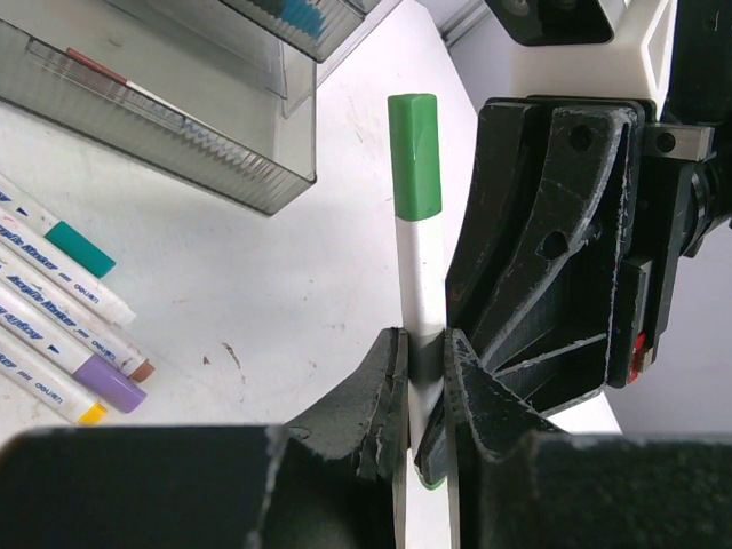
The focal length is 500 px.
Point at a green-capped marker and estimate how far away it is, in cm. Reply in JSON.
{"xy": [414, 140], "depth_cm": 12.0}
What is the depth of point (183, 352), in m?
0.265
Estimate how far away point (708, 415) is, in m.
0.657
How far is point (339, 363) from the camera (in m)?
0.340
